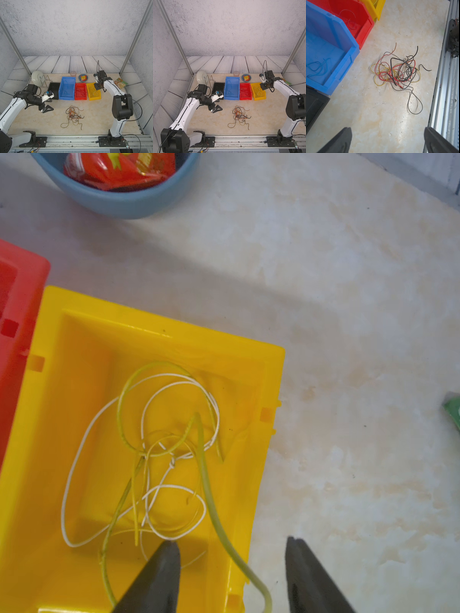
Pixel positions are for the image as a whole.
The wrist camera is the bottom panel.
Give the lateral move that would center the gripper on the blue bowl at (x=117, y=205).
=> Left: 7.6 cm
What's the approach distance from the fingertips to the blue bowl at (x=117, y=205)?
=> 13.4 cm
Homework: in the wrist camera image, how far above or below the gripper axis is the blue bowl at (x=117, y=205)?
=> Up: 11.7 cm
